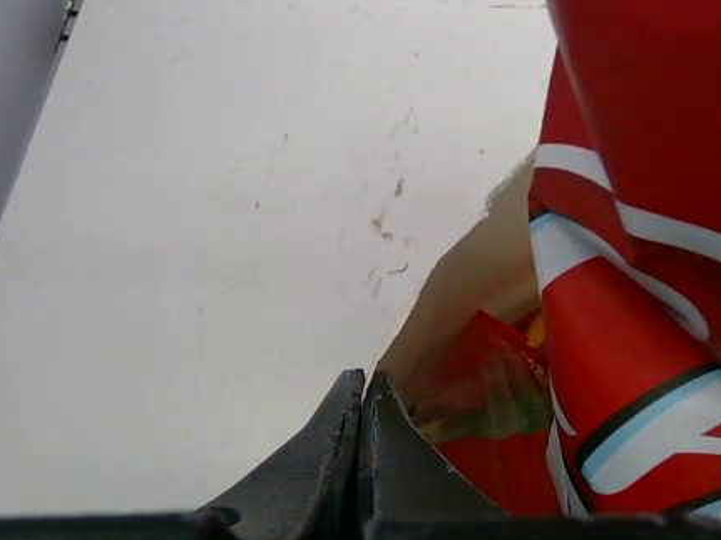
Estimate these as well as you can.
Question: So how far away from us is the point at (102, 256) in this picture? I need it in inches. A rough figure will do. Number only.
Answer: 20

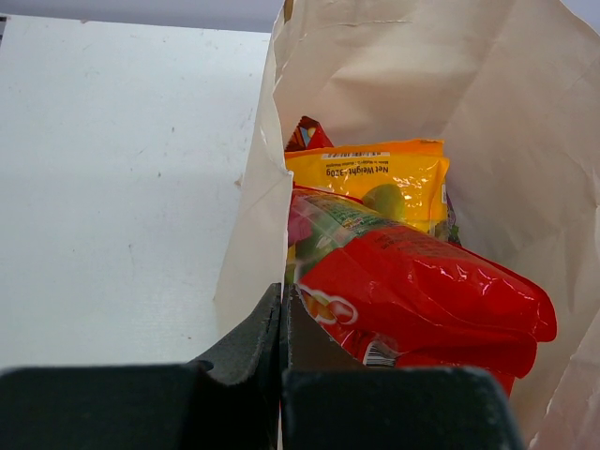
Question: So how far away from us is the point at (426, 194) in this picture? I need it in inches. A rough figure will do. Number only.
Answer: 9

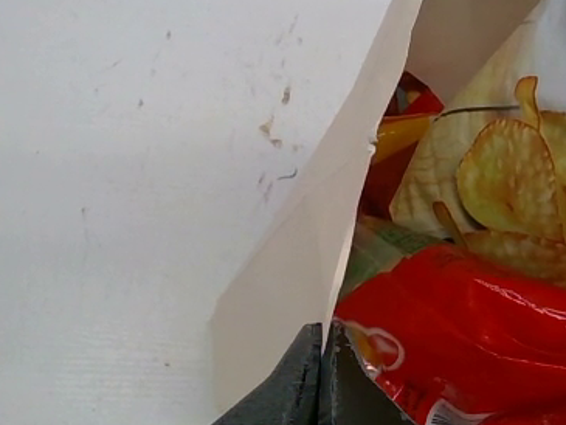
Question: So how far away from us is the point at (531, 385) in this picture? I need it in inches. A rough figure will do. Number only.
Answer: 7

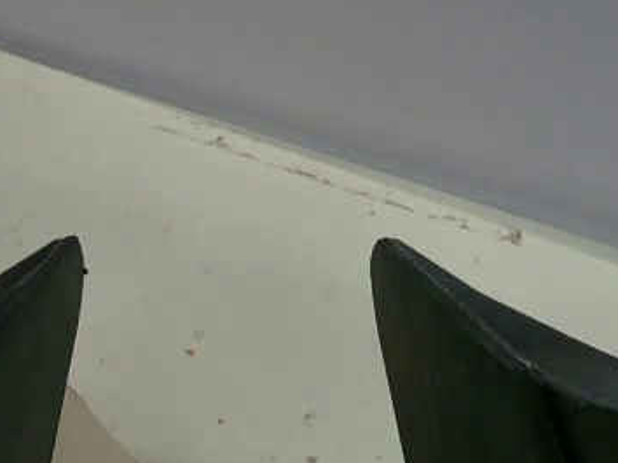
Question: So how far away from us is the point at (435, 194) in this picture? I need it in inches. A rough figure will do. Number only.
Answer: 21

